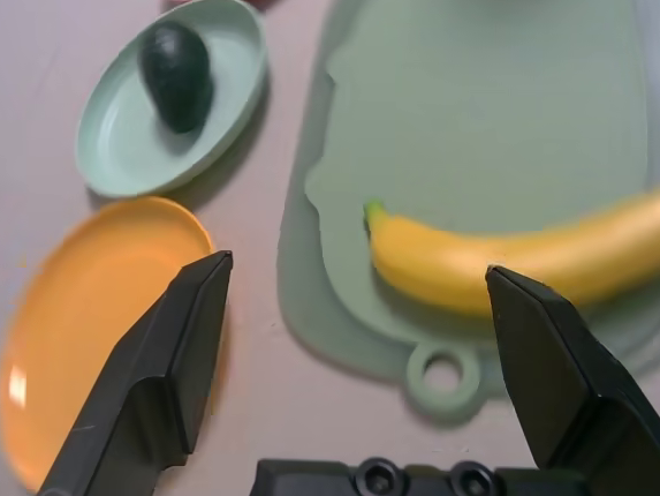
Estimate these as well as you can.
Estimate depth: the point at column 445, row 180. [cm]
25.9 centimeters
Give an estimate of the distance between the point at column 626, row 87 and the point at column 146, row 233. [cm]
31.6 centimeters
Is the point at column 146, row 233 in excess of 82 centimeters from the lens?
no
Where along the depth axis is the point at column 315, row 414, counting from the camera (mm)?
239 millimeters
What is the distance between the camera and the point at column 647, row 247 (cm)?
18.7 centimeters
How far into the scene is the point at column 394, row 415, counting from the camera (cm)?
22.2 centimeters
